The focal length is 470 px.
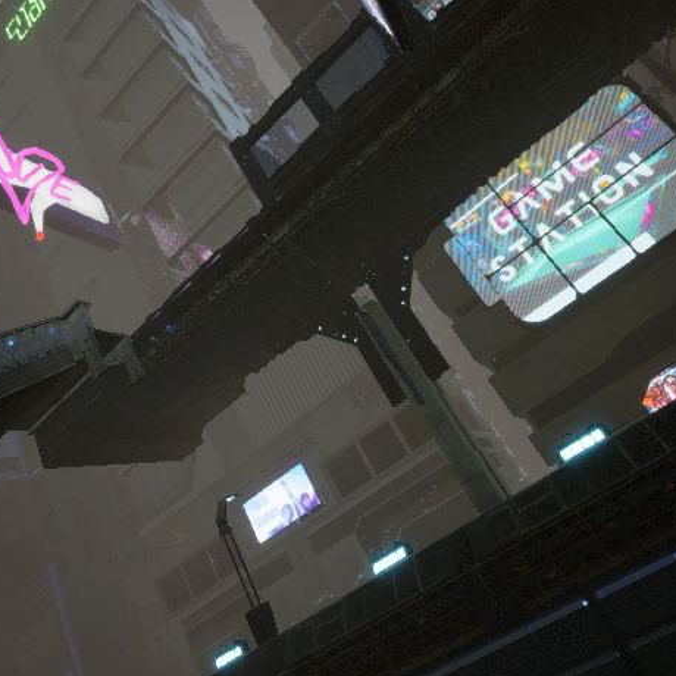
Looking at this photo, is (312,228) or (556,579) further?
(312,228)

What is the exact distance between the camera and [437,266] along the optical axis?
73.5ft

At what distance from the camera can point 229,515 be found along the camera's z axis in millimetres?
30931

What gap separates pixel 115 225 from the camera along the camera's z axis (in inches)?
1665

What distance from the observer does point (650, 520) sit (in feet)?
27.3

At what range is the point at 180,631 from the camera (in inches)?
1227

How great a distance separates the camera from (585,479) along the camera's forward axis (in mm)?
9157

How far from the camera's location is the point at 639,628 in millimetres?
7550

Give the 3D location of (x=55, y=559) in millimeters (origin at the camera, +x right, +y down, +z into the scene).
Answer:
(-22621, 17954, 38679)

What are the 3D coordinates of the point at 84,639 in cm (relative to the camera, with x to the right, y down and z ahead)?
(-1876, 2260, 3510)

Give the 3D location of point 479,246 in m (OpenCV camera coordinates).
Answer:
(6.49, -4.10, 21.21)

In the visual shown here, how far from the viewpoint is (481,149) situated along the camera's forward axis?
14695 mm

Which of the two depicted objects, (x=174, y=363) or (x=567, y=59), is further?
(x=174, y=363)

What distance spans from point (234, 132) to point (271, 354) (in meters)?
30.0

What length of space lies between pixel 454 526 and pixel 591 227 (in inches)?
627

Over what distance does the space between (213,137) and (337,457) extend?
2687 centimetres

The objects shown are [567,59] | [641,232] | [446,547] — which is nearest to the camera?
[446,547]

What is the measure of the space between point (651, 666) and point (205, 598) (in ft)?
97.3

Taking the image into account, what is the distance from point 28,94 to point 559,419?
59.7 metres

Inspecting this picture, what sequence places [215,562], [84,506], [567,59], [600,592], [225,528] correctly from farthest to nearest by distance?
[84,506] → [215,562] → [225,528] → [567,59] → [600,592]

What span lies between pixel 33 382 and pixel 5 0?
6487cm

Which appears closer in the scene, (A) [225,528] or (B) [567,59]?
(B) [567,59]

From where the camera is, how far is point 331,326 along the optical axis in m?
16.5
